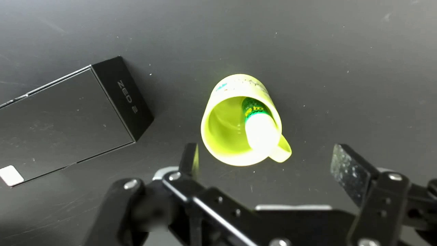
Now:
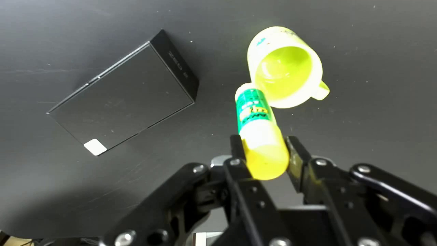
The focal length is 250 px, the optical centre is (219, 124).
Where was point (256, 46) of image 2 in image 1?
[216, 90]
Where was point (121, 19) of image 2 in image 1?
[75, 37]
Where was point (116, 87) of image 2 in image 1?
[45, 109]
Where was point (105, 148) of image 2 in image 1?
[22, 179]
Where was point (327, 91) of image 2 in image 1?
[289, 152]
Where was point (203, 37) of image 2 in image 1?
[164, 72]
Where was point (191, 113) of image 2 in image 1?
[141, 152]
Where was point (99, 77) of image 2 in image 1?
[27, 95]
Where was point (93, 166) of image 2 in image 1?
[18, 196]
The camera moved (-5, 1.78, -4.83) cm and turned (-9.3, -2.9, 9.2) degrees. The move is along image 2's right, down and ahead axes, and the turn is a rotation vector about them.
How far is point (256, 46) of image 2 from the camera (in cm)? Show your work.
In image 1: (216, 90)
Lens distortion: small
With the camera's turn undone = (216, 90) rotated by (9.3, 2.9, -9.2) degrees = (220, 47)
Shift in x = 220 − 256 = -36 px
Pixels from centre = 220 − 219 = 1 px
Depth = (focal length × move right − pixels from centre × move ahead) / shift = (250 × (-5) − 1 × (-4.83)) / (-36) = (-1250 − (-4.83)) / (-36) = -1245.17 / (-36) = 34.6 cm
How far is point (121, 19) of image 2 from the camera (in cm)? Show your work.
In image 1: (75, 37)
Lens distortion: small
With the camera's turn undone = (75, 37) rotated by (9.3, 2.9, -9.2) degrees = (67, 17)
Shift in x = 67 − 121 = -54 px
Pixels from centre = 67 − 219 = -152 px
Depth = (focal length × move right − pixels from centre × move ahead) / shift = (250 × (-5) − (-152) × (-4.83)) / (-54) = (-1250 − 734.16) / (-54) = -1984.16 / (-54) = 36.7 cm
